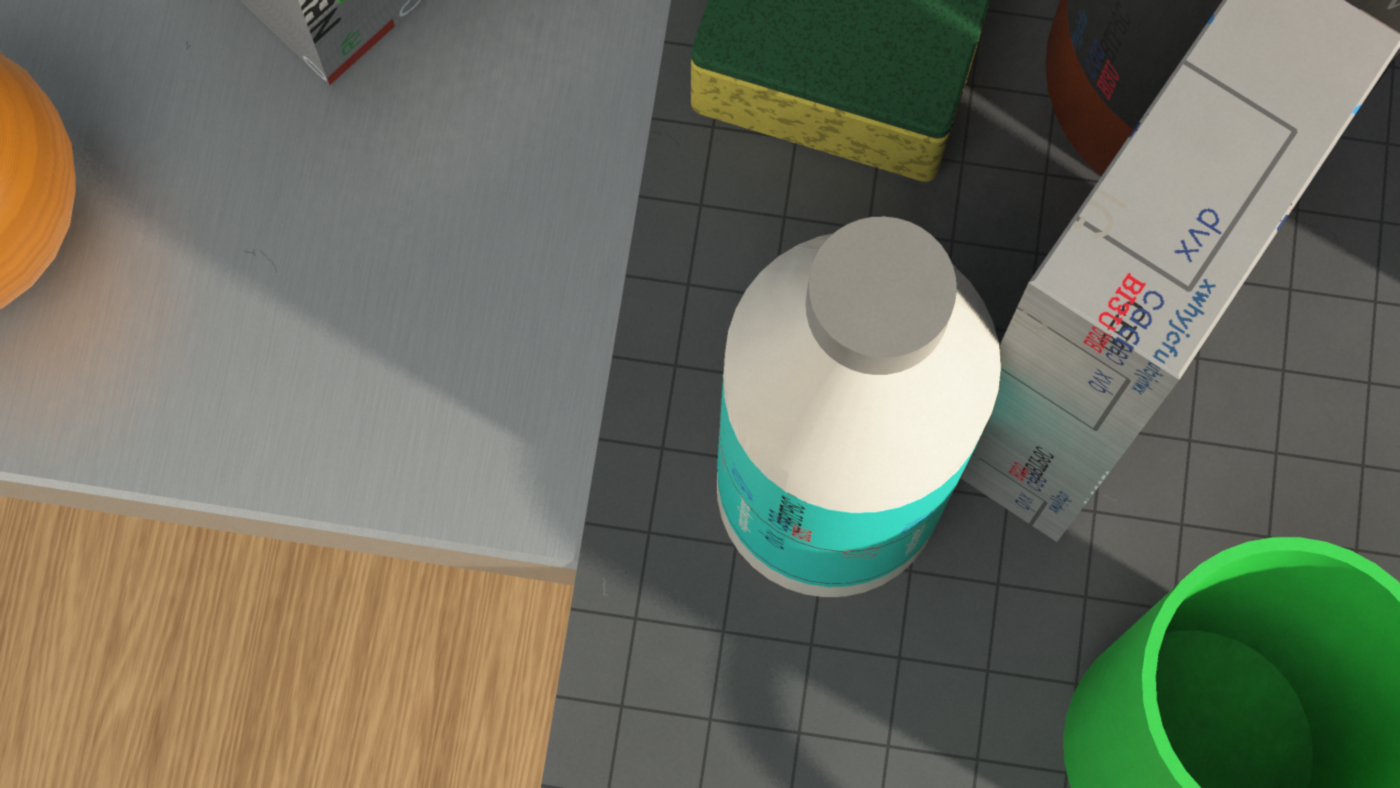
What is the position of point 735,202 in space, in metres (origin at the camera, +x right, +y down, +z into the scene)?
(0.010, -0.054, 0.672)

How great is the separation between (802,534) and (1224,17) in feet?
0.520

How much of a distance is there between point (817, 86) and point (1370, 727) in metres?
0.220

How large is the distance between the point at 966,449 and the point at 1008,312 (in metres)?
0.146

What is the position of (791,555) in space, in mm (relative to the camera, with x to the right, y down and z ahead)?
(23, 41, 600)

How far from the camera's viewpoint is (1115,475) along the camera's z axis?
652 mm

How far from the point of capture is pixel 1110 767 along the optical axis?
574 millimetres

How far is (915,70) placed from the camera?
640 millimetres

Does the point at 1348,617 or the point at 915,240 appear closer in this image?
the point at 915,240

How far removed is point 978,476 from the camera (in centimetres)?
63.8

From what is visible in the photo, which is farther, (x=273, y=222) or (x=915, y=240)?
(x=273, y=222)

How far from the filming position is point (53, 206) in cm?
62.5

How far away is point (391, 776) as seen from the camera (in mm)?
1377

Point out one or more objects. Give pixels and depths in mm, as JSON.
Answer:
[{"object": "bottle", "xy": [851, 405], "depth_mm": 501}]

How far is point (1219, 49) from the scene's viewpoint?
0.506 metres

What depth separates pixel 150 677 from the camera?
139.1 centimetres

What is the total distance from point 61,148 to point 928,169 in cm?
23.6

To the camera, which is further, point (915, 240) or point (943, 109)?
point (943, 109)
